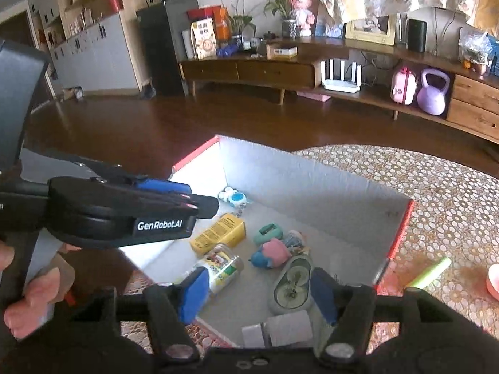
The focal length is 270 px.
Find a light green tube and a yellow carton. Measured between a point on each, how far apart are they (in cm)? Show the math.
Light green tube: pixel (429, 273), depth: about 28.5 cm
Yellow carton: pixel (219, 234), depth: about 34.6 cm
Offset in the image plane: about 26.6 cm
Depth offset = 34.6 - 28.5 = 6.1 cm
Distance = sqrt(offset in the image plane^2 + depth offset^2) = sqrt(26.6^2 + 6.1^2) = 27.3 cm
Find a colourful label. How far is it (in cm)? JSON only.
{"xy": [221, 267], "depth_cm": 29.9}
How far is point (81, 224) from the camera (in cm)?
10.1
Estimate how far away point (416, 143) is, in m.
1.376
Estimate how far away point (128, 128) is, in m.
1.953
